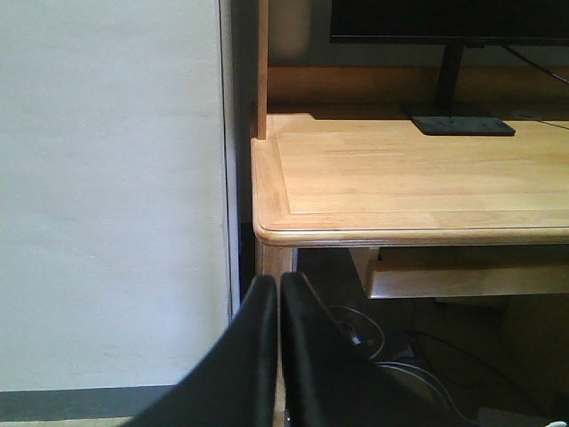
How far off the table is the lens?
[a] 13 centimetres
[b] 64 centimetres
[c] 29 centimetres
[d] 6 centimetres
c
